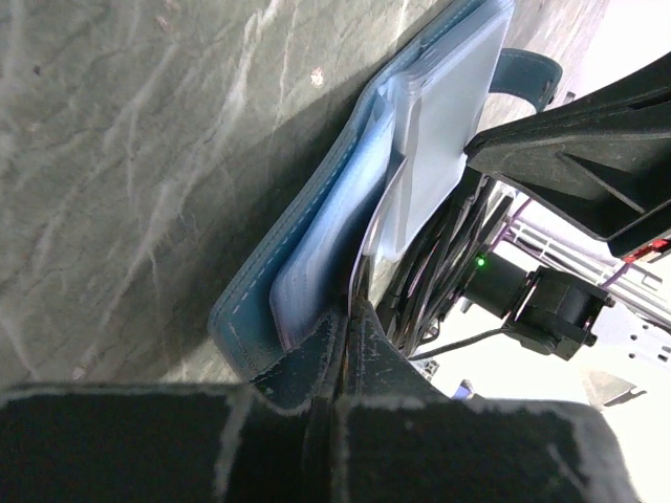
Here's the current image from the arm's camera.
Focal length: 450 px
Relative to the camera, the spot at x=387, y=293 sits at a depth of 267 mm.
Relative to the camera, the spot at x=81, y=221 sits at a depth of 74 mm.
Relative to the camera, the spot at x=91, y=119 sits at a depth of 67 mm.
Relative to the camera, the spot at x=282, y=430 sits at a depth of 43 mm.
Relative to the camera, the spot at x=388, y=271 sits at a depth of 251 mm.
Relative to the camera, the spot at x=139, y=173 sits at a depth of 78 mm.
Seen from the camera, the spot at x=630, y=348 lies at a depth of 414 mm.
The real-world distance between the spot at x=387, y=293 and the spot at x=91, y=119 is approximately 215 mm.
